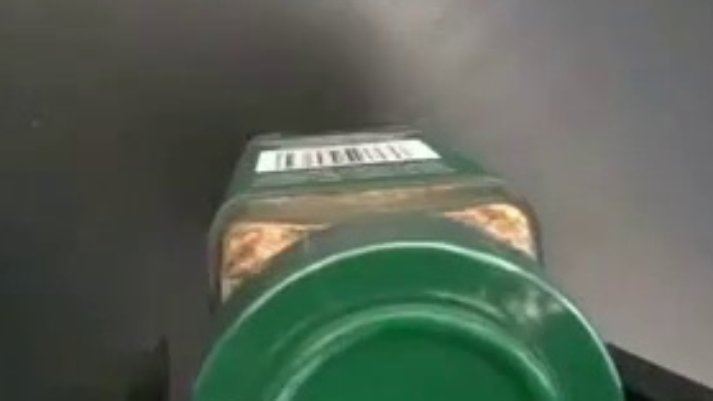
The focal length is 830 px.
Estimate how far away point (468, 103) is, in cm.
18.4
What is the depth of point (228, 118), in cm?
18.5
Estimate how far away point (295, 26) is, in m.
0.180
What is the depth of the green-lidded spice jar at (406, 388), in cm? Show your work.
Actual size ≈ 4.3 cm
Opposite edges: (192, 388), (622, 388)
Size in pixels = 622 − 192 = 430 px
Distance from the camera = focal length × actual size ÷ size in pixels = 830 × 4.3 ÷ 430 = 8.3 cm
